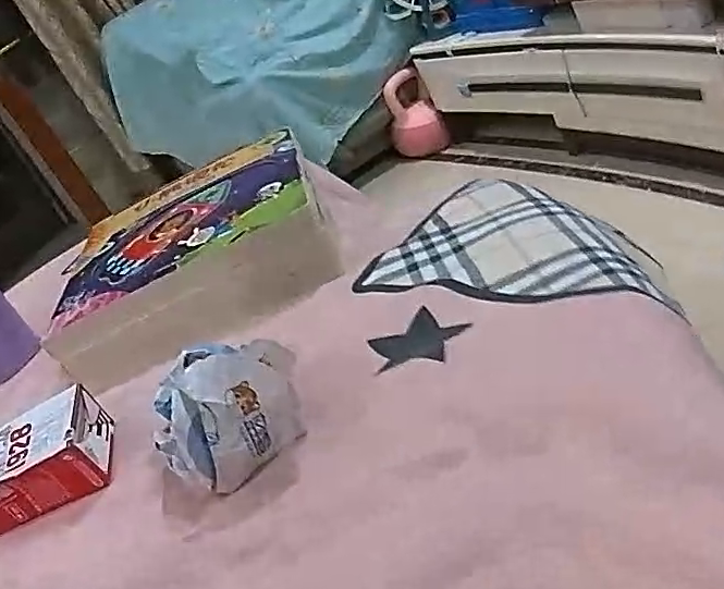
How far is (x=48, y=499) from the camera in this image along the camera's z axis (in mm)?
286

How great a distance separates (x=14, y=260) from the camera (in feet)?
11.160

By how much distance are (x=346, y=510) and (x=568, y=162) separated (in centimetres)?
151.0

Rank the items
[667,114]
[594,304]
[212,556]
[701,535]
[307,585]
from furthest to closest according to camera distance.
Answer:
[667,114] → [594,304] → [212,556] → [307,585] → [701,535]

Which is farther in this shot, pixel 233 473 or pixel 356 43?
pixel 356 43

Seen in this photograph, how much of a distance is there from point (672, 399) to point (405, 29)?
1829 mm

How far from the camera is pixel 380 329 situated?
301 millimetres

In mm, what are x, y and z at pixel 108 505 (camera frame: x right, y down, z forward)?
(-113, 93, 274)

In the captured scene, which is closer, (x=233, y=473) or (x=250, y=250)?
(x=233, y=473)

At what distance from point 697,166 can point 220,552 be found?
55.46 inches

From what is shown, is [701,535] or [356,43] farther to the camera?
[356,43]

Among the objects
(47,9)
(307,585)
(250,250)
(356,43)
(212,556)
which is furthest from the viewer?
(47,9)

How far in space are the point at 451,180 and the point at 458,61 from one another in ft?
1.073

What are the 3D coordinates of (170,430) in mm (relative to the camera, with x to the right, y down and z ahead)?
(-75, 53, 253)

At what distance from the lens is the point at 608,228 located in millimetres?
346

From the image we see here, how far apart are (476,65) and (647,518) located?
166.4cm

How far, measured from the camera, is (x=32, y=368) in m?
0.471

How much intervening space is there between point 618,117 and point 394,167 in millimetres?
770

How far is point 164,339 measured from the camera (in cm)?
36.4

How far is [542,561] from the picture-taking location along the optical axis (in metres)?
0.170

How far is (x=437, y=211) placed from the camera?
39.4 centimetres

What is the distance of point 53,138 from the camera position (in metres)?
2.477

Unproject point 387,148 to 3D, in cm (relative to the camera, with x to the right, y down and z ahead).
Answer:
(8.9, -44.9, 203.1)
